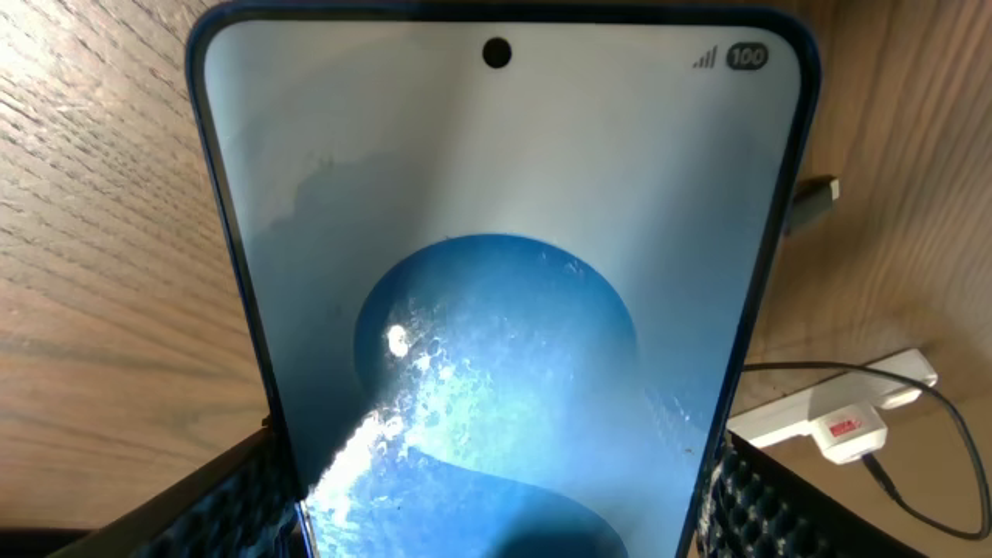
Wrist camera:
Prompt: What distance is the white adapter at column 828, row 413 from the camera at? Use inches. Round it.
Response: 16

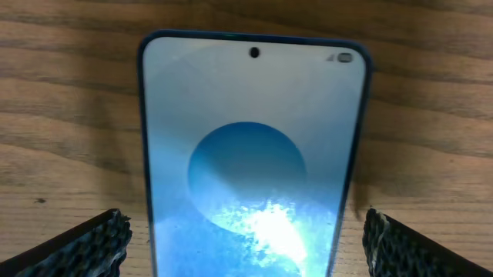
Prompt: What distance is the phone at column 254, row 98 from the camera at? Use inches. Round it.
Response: 3

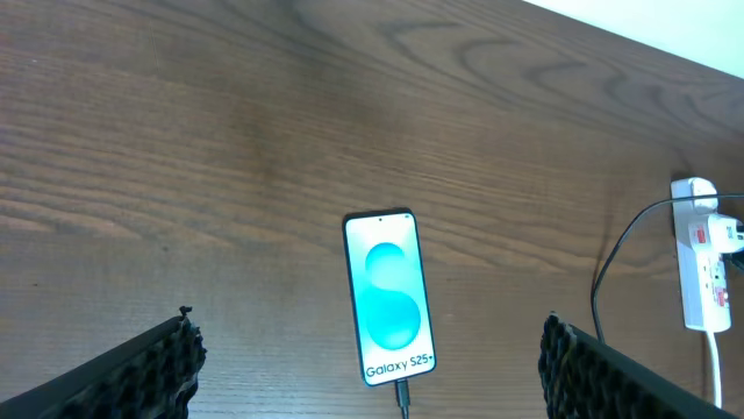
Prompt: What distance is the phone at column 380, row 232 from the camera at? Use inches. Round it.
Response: 15

